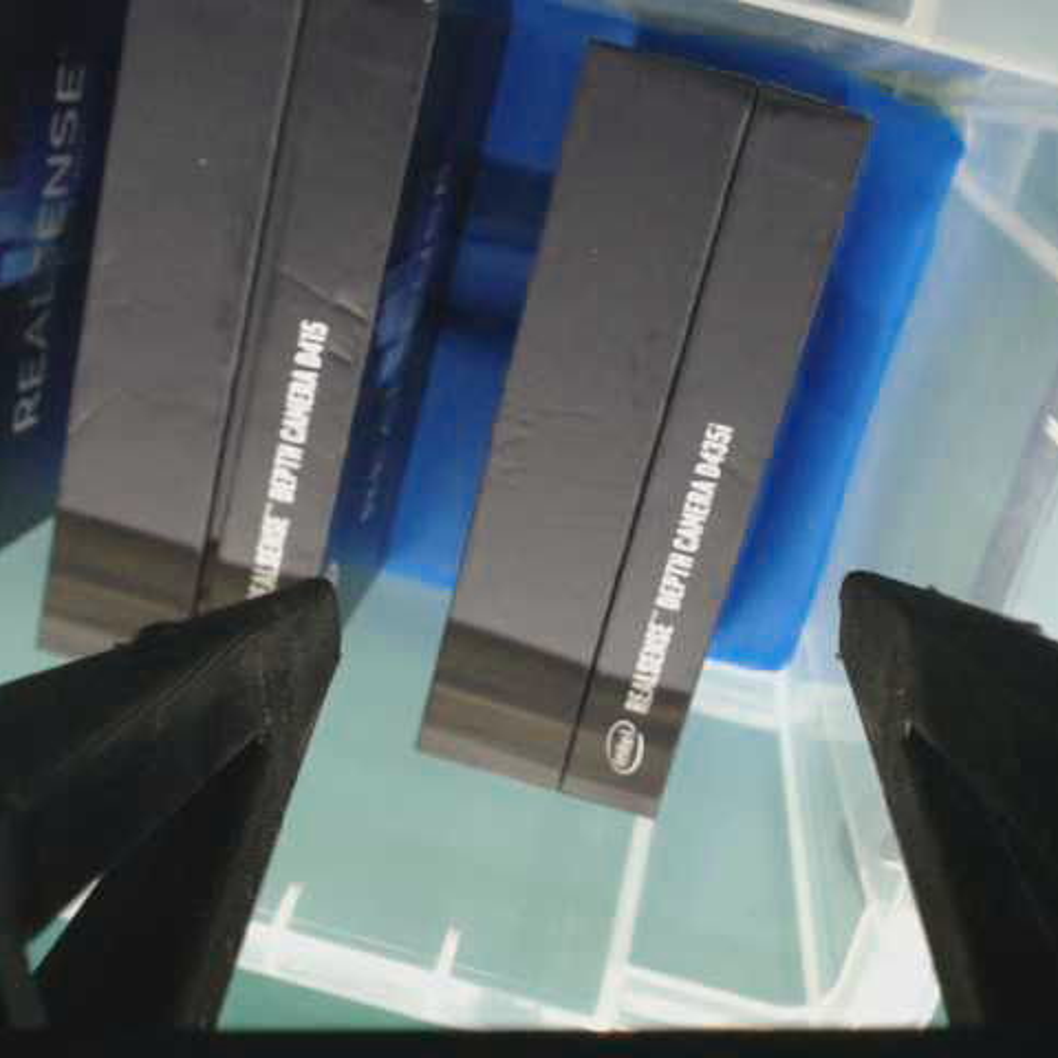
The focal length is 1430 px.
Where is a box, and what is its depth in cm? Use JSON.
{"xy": [188, 177], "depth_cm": 26.0}
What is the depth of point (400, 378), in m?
0.319
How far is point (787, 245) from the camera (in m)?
0.252
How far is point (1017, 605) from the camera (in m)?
0.220
